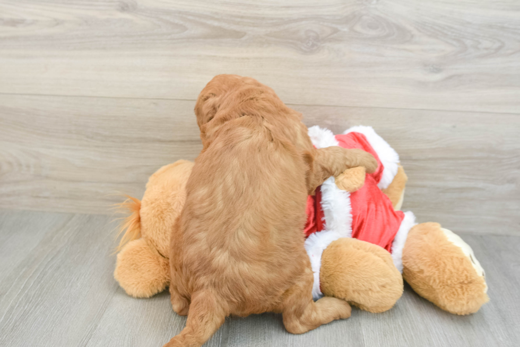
How far away from the viewer does point (x=478, y=169) sit?
=> Maybe 75.3 centimetres.
how far past the puppy at (x=249, y=213) is the stuffed animal at (x=331, y=233), depth-wise
=> by 11.4 centimetres
Not the pixel distance, the real one: how far is point (x=336, y=274) from the stuffed animal at (x=331, y=233)?
=> Straight line: 5.9 centimetres.
